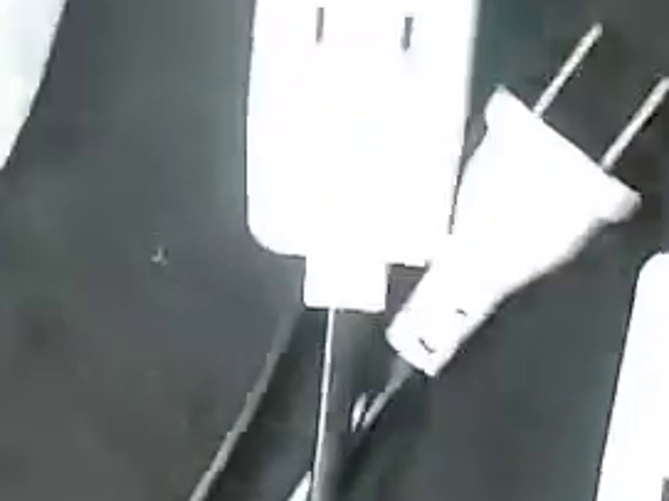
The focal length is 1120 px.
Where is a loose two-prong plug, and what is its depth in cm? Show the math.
Pixel: (527, 211)
Edge pixels: (463, 177), (592, 233)
Size in the image = sqrt((592 - 463)^2 + (233 - 177)^2) = 141 px
Real size ≈ 2.0 cm
Distance from the camera = focal length * real size / size in the image = 1120 * 2.0 / 141 = 15.9 cm
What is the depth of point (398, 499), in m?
0.172
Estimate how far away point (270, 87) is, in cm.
15.8
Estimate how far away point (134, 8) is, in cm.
19.1
